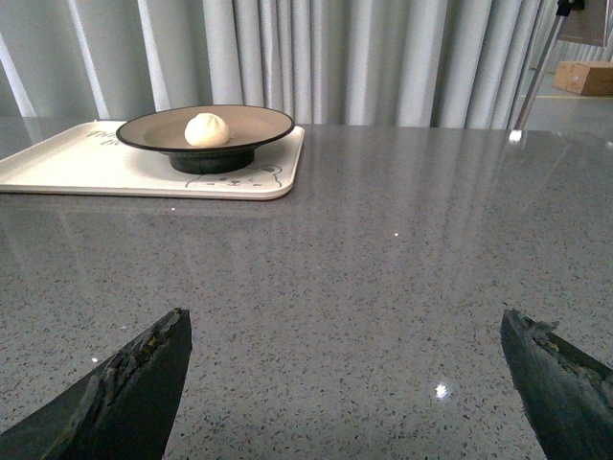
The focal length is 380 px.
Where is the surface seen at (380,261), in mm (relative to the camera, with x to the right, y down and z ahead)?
(62, 22, 321)

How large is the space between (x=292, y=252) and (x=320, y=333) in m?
0.099

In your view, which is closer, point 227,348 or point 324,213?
point 227,348

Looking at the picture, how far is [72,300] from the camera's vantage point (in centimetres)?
27.6

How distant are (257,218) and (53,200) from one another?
0.771ft

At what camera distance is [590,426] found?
72 millimetres

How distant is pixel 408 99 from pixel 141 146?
0.480 metres

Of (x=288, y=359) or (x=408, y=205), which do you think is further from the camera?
(x=408, y=205)

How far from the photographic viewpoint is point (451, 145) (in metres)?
0.614

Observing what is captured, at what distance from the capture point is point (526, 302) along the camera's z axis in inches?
10.93

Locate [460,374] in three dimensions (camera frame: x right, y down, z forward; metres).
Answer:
(0.089, 0.081, 0.220)

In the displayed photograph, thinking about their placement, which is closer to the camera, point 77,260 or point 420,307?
point 420,307

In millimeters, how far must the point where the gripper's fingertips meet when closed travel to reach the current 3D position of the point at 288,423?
120

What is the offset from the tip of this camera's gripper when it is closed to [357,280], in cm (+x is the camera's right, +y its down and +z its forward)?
(3.2, 1.3, 19.7)

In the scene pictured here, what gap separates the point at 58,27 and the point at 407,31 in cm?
62.4

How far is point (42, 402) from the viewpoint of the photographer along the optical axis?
0.204 m

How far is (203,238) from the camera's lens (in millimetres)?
351

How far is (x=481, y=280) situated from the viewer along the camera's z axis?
0.300m

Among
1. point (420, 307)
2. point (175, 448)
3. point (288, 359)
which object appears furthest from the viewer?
point (420, 307)

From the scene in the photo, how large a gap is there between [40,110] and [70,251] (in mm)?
561

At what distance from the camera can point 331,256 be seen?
1.073 feet

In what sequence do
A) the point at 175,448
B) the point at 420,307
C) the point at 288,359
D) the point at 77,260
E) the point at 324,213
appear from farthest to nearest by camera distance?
the point at 324,213 > the point at 77,260 > the point at 420,307 > the point at 288,359 > the point at 175,448

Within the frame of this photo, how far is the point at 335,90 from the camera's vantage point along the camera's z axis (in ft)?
2.270

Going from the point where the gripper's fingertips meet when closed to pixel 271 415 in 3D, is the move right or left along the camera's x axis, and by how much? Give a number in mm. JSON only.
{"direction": "left", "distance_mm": 26}

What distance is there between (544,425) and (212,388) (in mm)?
170

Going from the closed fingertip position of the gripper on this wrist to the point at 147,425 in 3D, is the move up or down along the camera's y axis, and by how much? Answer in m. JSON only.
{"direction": "down", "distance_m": 0.017}

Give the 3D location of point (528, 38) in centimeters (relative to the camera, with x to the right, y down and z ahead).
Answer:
(35.8, -31.7, 61.1)
